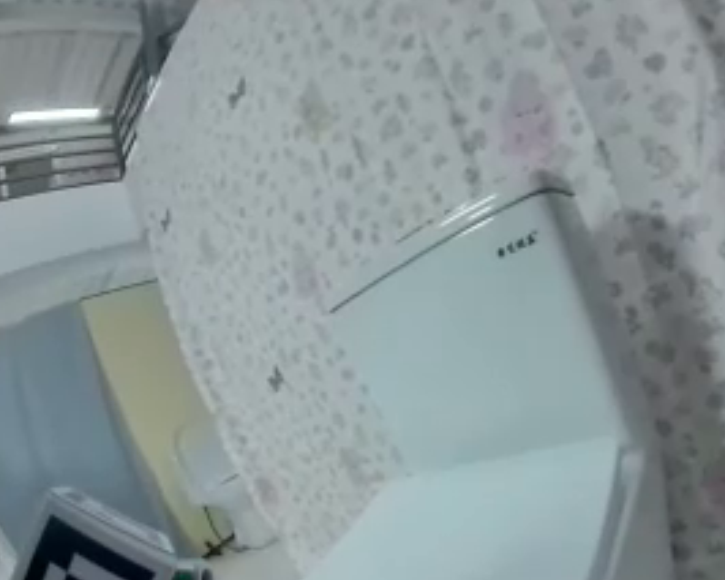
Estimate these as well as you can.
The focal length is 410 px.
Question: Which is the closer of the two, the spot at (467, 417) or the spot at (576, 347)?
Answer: Between the spot at (467, 417) and the spot at (576, 347), the one more in the foreground is the spot at (576, 347).

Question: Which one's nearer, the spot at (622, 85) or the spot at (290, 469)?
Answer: Looking at the spot at (622, 85) and the spot at (290, 469), the camera sits closer to the spot at (622, 85).

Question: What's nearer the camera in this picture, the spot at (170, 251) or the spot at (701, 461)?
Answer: Weighing the spot at (170, 251) against the spot at (701, 461) for camera distance, the nearer is the spot at (701, 461).

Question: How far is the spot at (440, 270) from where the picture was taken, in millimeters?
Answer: The photo places the spot at (440, 270) at a depth of 487 millimetres.

